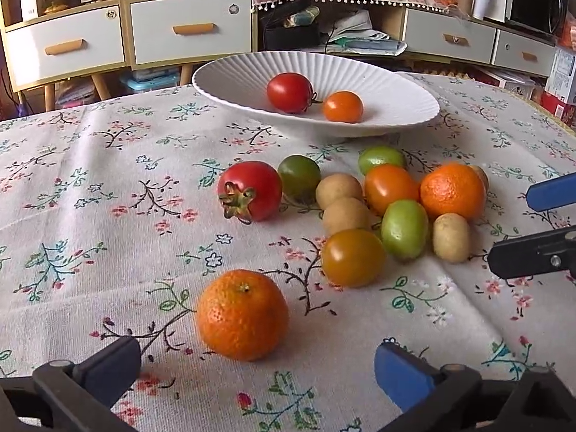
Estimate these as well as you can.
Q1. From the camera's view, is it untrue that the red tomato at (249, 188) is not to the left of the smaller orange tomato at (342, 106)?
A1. yes

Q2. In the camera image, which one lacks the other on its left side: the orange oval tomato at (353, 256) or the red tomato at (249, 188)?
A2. the red tomato

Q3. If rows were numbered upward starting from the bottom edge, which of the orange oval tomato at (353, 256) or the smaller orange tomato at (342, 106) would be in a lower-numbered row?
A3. the orange oval tomato

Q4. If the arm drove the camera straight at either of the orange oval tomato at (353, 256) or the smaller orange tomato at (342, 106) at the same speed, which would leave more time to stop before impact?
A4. the smaller orange tomato

